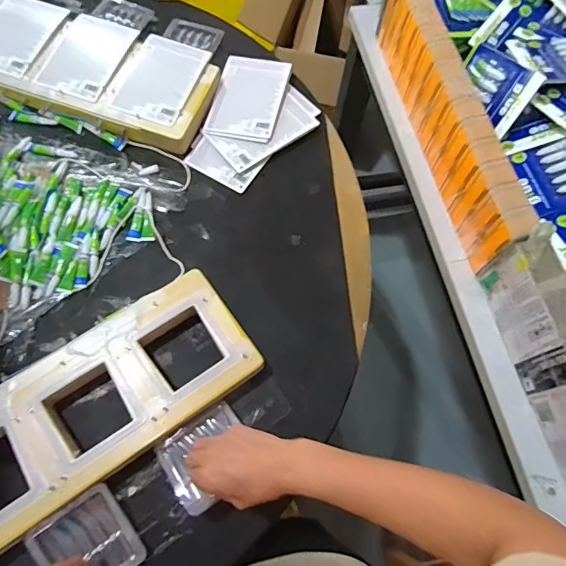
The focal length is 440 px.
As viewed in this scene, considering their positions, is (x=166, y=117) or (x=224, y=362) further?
(x=166, y=117)

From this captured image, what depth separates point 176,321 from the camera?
592 mm

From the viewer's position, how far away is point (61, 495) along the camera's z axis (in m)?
0.493

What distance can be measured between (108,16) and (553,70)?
0.764 m

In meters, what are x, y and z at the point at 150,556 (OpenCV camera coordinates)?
(-0.157, 0.325, 0.501)

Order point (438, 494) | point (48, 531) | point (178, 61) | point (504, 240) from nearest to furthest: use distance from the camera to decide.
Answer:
1. point (438, 494)
2. point (48, 531)
3. point (504, 240)
4. point (178, 61)

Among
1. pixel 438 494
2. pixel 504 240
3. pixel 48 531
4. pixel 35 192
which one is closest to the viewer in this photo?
pixel 438 494

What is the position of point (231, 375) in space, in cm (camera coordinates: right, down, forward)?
(-6.7, 12.1, 55.9)

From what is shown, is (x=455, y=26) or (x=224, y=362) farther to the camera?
(x=455, y=26)

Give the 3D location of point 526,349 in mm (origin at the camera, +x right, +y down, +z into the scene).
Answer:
(327, 90, 588)

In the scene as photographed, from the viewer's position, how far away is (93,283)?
0.630 m

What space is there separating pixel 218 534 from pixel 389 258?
127.4cm

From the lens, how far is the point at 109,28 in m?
0.767

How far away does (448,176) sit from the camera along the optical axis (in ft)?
2.279

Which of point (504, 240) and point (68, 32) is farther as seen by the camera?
point (68, 32)

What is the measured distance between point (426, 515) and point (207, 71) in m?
0.706

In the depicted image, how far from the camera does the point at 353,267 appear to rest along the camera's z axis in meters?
0.678

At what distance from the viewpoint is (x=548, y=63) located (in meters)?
0.664

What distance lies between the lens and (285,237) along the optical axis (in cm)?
67.8

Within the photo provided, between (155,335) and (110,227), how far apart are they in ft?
0.635

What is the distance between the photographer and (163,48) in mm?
754

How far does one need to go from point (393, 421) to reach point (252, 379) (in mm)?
897

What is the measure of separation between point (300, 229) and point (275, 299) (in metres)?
0.121
